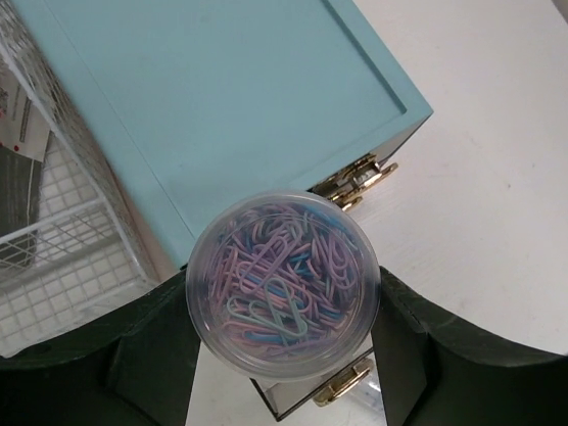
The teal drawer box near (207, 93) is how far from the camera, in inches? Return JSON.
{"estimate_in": 8.4}

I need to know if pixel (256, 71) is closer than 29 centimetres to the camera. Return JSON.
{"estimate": true}

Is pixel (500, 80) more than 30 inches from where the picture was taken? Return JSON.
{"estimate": false}

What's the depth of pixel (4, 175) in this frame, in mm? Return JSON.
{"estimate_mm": 300}

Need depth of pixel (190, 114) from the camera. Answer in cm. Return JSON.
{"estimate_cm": 20.9}

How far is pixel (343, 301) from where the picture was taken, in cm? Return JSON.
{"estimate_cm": 12.3}

